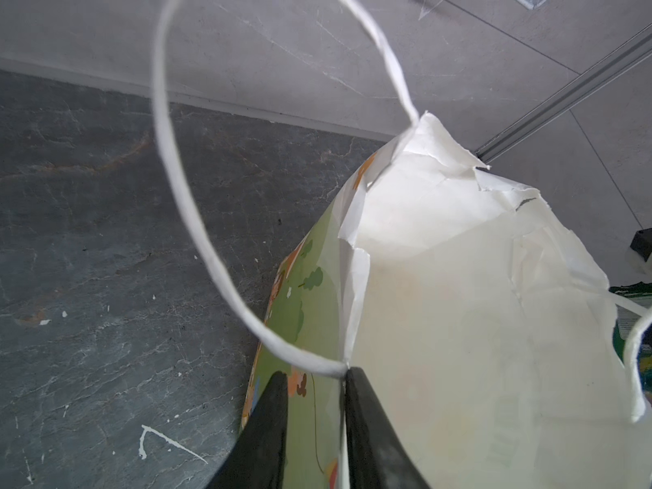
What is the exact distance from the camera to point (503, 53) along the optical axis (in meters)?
0.471

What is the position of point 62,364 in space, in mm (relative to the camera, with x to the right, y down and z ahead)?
(-237, 101, 242)

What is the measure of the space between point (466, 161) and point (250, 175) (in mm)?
303

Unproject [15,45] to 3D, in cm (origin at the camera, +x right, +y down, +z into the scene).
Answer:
(-36.7, -21.8, 29.9)

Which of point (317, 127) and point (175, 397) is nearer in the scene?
point (175, 397)

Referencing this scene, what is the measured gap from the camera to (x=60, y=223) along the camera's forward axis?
10.73 inches

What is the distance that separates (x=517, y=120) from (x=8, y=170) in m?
0.912

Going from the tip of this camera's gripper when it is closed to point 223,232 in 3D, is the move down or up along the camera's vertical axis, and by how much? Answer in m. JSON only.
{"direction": "up", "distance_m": 0.062}

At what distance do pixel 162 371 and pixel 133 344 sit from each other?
39 millimetres

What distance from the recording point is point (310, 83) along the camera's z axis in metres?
0.439

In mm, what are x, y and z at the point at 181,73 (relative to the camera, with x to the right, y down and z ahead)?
(-208, -229, 375)

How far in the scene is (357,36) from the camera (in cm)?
38.5

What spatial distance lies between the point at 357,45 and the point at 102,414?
1.675 ft

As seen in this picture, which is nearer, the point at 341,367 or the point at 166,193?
the point at 341,367

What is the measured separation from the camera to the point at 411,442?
0.227 meters

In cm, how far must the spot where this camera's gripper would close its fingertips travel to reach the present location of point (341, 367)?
1.8

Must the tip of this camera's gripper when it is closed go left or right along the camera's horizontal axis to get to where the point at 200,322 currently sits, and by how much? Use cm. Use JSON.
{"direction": "left", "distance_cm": 13.6}

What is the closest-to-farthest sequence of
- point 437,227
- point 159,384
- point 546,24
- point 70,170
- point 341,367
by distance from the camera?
point 341,367
point 437,227
point 159,384
point 70,170
point 546,24

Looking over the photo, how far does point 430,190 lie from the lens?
0.190 meters

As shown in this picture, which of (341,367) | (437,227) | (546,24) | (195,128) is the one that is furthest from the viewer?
(546,24)

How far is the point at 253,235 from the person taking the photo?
36.5cm

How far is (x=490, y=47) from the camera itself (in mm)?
453

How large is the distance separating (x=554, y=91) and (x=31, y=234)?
2.991ft

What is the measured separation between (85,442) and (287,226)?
285mm

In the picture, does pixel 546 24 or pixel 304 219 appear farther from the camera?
pixel 546 24

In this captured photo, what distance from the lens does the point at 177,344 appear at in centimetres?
28.7

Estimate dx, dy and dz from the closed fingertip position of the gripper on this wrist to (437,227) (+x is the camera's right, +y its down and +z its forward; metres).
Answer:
(0.093, -0.060, 0.126)
